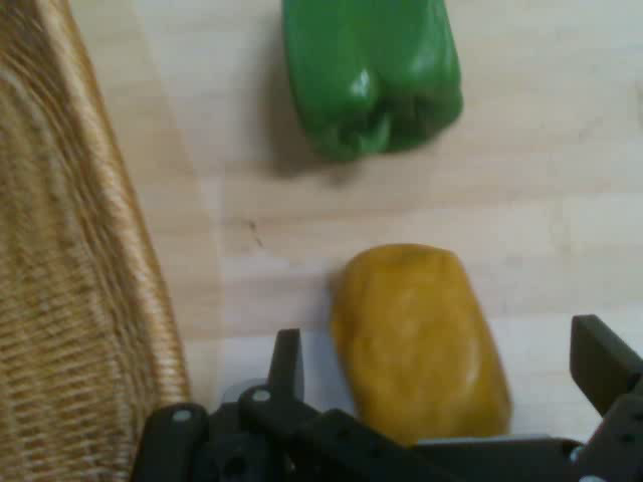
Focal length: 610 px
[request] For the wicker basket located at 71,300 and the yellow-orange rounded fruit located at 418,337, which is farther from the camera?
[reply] The wicker basket is further.
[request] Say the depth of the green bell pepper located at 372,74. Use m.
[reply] That's 0.21 m.
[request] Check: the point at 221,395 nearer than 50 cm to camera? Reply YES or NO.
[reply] YES
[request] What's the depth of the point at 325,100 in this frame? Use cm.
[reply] The depth is 22 cm.
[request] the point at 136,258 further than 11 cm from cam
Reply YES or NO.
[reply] YES
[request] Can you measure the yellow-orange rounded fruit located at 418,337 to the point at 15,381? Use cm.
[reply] I get 18 cm.
